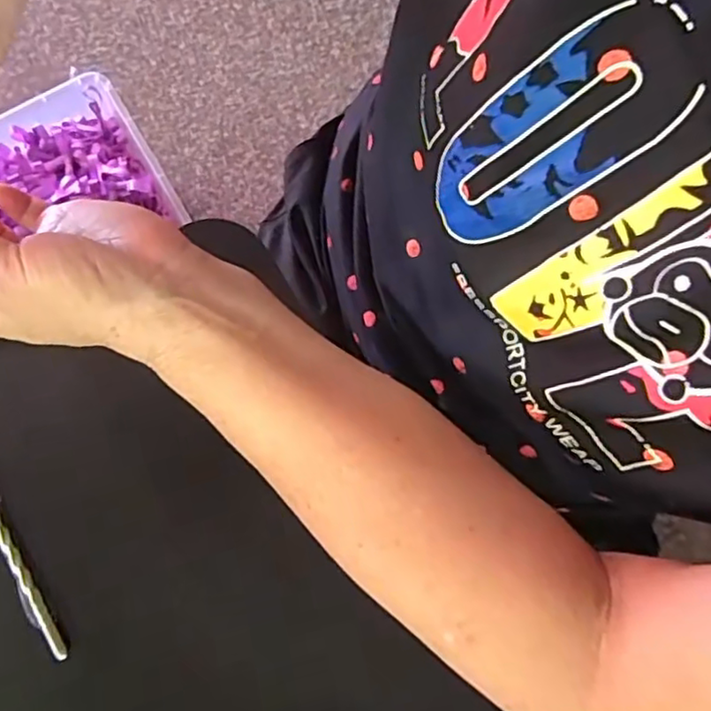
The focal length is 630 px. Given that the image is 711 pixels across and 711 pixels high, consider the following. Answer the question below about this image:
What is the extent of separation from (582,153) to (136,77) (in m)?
1.086

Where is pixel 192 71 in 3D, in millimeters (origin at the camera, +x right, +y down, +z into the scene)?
(-307, -534, 1100)

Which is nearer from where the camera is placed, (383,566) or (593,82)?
(593,82)

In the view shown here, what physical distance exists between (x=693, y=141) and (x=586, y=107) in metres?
0.034

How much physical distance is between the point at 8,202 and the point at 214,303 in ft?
0.446

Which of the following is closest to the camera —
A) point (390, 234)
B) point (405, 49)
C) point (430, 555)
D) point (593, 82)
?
point (593, 82)

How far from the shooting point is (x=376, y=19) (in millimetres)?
1187

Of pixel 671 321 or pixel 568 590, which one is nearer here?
pixel 671 321

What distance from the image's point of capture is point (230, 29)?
112.2cm

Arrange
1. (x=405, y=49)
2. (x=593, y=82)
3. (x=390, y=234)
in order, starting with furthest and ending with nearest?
(x=390, y=234), (x=405, y=49), (x=593, y=82)

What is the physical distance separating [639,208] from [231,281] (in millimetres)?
152

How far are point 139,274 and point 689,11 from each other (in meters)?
0.195

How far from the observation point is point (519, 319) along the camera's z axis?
264 mm

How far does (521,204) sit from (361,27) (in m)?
1.100

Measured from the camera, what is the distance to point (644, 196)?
21.9 cm

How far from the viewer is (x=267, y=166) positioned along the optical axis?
43.28 inches

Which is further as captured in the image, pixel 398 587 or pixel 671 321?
pixel 398 587

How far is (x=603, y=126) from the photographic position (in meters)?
0.216

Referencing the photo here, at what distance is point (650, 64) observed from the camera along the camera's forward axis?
19.9cm

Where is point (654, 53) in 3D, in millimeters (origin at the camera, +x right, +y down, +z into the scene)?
(87, -91, 197)

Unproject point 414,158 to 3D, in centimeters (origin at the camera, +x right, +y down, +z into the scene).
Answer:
(2.6, -9.5, 29.9)

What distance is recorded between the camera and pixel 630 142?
0.214m

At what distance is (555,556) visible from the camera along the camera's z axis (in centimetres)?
25.5
